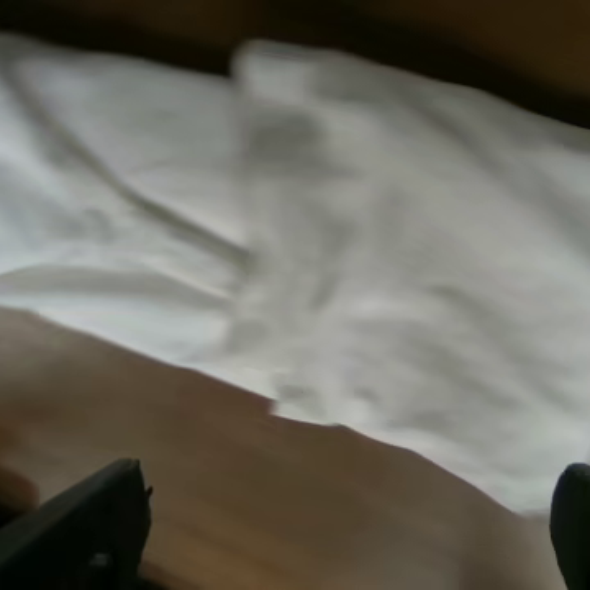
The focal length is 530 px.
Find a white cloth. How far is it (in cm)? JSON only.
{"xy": [68, 186], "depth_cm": 27.7}
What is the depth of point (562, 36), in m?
0.205
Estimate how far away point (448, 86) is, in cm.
22.0
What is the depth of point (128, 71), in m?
0.250
